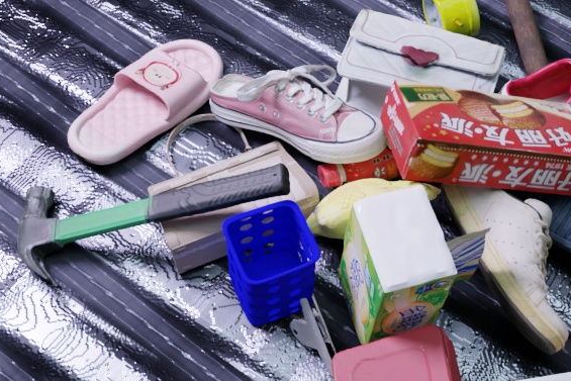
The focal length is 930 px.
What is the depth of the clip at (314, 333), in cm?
100.0
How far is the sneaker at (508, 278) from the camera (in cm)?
104.6
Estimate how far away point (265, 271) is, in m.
0.963
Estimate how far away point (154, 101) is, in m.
1.122
